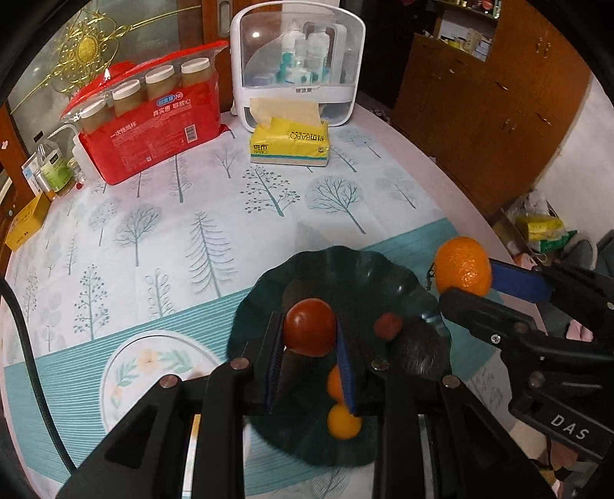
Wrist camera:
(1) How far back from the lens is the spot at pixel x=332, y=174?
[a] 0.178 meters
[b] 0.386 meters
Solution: b
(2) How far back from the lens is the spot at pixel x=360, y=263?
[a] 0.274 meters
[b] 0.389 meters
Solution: a
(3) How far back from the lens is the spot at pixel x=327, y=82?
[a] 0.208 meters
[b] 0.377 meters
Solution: b
